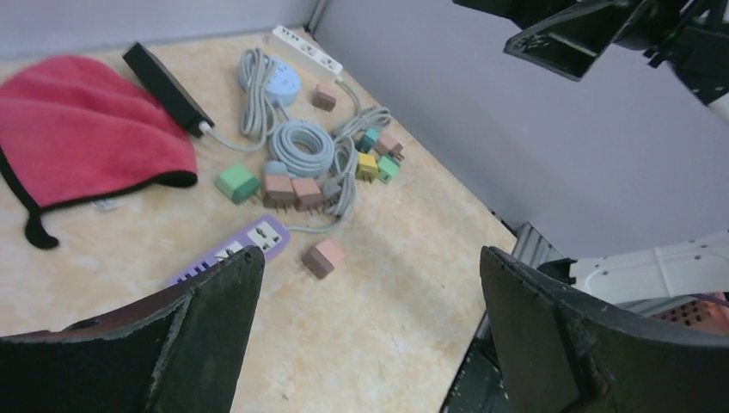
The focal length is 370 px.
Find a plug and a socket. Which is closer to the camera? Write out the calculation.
Plug: pixel (236, 182), depth ≈ 50.0 cm
Socket: pixel (297, 51), depth ≈ 76.6 cm
Depths: 50.0 < 76.6
Answer: plug
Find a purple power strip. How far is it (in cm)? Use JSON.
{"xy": [264, 234], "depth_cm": 47.2}
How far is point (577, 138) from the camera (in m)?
0.749
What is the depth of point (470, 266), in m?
0.690
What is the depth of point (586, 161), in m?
0.757
